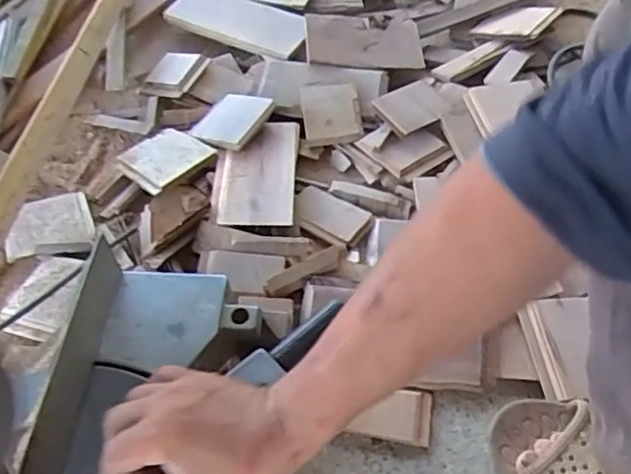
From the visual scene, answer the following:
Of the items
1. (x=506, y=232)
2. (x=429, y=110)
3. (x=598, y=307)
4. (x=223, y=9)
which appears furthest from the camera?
(x=223, y=9)

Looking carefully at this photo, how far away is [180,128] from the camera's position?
790 mm

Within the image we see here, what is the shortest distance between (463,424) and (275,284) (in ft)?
0.731

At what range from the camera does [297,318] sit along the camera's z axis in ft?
2.076

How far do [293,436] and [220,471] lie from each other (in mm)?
49

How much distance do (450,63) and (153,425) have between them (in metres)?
0.669

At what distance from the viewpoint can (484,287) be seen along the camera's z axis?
36.1 cm

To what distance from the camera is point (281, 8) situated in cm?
90.6

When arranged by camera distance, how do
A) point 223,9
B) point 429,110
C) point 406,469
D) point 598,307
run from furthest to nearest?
point 223,9 > point 429,110 > point 406,469 > point 598,307

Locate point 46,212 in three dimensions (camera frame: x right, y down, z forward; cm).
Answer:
(-31.6, -2.9, 70.3)

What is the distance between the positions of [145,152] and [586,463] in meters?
0.574

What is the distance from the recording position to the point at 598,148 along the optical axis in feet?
1.009

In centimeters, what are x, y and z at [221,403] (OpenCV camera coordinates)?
(-6.1, 10.8, 39.4)

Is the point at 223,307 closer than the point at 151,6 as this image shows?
Yes

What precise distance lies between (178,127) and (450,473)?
0.526 metres

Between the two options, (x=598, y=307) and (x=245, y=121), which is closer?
(x=598, y=307)

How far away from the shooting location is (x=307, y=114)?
78.4cm

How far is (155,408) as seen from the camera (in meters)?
0.391

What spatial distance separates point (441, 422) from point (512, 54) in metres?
0.543

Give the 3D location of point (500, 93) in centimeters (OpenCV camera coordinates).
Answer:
(23.5, -18.2, 77.8)

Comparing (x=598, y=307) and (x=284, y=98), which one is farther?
(x=284, y=98)

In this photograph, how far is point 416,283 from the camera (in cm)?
36.5

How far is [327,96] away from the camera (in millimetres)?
788
